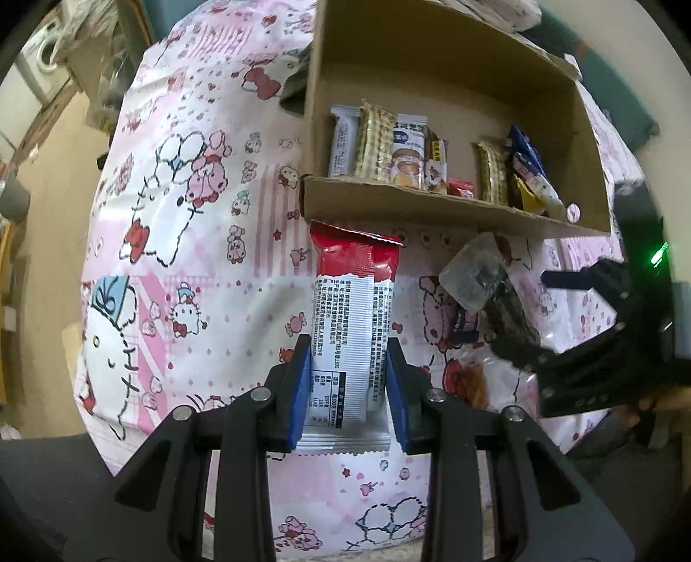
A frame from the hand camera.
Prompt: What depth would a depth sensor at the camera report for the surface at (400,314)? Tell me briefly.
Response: It's 0.195m away.

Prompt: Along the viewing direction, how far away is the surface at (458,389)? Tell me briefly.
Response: 0.184m or so.

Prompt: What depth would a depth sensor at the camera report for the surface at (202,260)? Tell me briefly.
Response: 0.174m, roughly.

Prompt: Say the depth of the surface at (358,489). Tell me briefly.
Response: 0.146m or so.

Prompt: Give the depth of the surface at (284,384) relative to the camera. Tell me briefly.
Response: That's 0.083m.

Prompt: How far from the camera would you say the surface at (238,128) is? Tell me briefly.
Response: It's about 0.211m away.

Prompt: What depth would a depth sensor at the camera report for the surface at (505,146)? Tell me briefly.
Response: I'd say 0.229m.

